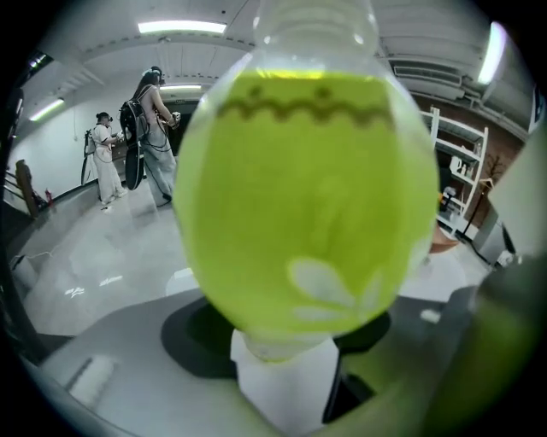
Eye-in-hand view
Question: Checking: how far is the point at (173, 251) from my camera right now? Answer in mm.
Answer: about 714 millimeters

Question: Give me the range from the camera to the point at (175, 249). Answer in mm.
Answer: about 728 millimeters

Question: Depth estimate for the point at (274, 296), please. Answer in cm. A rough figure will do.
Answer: about 6 centimeters

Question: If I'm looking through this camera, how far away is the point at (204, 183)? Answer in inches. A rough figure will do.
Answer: about 2 inches

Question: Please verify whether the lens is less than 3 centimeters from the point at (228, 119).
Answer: no

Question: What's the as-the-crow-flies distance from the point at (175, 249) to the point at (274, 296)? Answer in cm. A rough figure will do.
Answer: about 98 centimeters

